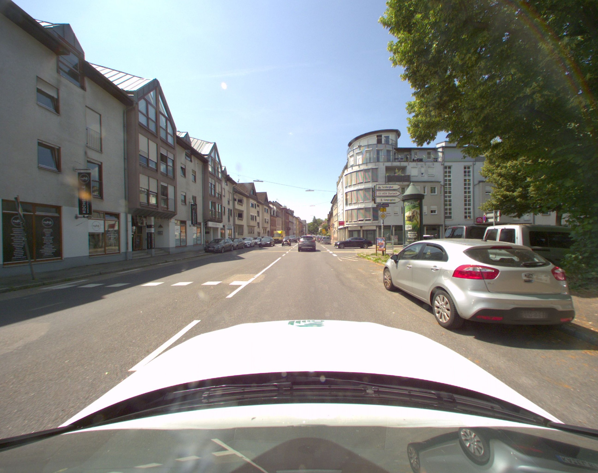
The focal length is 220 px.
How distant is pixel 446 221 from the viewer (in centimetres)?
3224

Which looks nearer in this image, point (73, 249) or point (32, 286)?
point (32, 286)

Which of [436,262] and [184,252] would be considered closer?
[436,262]

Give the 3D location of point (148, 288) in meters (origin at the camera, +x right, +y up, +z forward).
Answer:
(-4.75, -1.61, 6.89)

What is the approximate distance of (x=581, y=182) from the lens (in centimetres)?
572

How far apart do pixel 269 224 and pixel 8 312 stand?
61.1 metres

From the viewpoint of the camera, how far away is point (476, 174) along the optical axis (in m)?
32.4

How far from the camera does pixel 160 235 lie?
64.7 ft

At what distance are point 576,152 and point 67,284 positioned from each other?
54.1 ft

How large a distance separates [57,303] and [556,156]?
13.2m

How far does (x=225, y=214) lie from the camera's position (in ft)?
115

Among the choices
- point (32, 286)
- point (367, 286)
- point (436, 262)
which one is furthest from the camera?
point (32, 286)

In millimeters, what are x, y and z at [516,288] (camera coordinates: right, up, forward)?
(3011, -739, 3154)

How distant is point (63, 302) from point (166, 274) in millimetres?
4037

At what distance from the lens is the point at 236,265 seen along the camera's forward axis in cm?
1142

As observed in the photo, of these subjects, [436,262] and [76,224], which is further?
[76,224]

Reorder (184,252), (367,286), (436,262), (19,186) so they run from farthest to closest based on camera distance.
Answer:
(184,252) → (19,186) → (367,286) → (436,262)

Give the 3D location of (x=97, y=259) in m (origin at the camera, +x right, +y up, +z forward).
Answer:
(-11.80, -1.39, 12.81)

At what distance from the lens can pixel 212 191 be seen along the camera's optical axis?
28910 millimetres

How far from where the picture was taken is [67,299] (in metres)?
5.84

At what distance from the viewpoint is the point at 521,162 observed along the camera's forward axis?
24.8 ft

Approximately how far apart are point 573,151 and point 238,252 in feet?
72.0

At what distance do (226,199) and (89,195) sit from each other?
2414 centimetres
